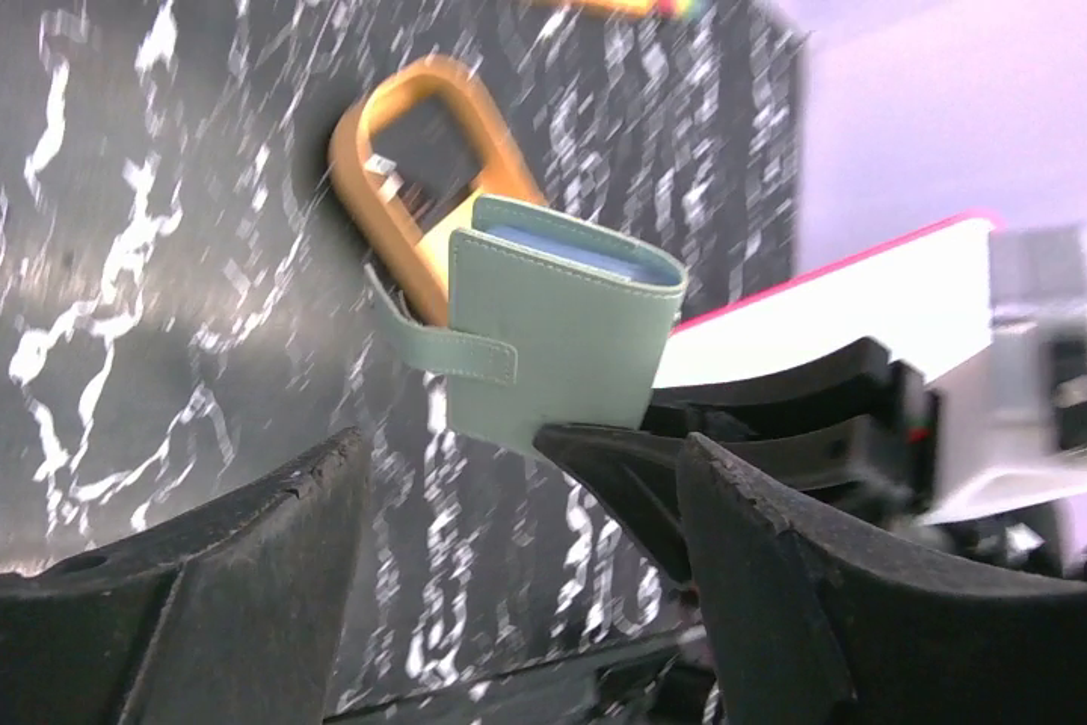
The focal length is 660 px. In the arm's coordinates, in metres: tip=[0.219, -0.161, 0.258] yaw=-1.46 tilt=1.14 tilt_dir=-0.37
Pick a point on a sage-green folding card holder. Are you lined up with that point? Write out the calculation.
Sage-green folding card holder: pixel (568, 290)
Where the gripper would land if lowered straight down: (173, 425)
Gap right in the image: about 0.049 m
Gap up in the image: about 0.046 m
Image right, in the arm's axes = (cos(yaw), sin(yaw)) = (cos(-1.46), sin(-1.46)) = (0.111, -0.994)
Image up, in the arm's axes = (-sin(yaw), cos(yaw)) = (0.994, 0.111)
Move = gap right * image right + gap up * image up = 0.049 * (0.111, -0.994) + 0.046 * (0.994, 0.111) = (0.051, -0.044) m
Goal = tip + move = (0.219, -0.161) + (0.051, -0.044) = (0.270, -0.205) m
Distance to move = sqrt(0.051^2 + (-0.044)^2) = 0.067 m
Lined up (within 0.02 m)? 0.067 >= 0.02, so no
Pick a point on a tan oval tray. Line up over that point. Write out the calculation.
Tan oval tray: pixel (412, 249)
Where the gripper would land if lowered straight down: (173, 425)
Gap right in the image: about 0.108 m
Gap up in the image: about 0.098 m
Image right, in the arm's axes = (cos(yaw), sin(yaw)) = (cos(-1.46), sin(-1.46)) = (0.111, -0.994)
Image up, in the arm's axes = (-sin(yaw), cos(yaw)) = (0.994, 0.111)
Move = gap right * image right + gap up * image up = 0.108 * (0.111, -0.994) + 0.098 * (0.994, 0.111) = (0.109, -0.096) m
Goal = tip + move = (0.219, -0.161) + (0.109, -0.096) = (0.328, -0.257) m
Distance to move = sqrt(0.109^2 + (-0.096)^2) = 0.145 m
Lined up before moving (within 0.02 m)? 0.145 >= 0.02, so no
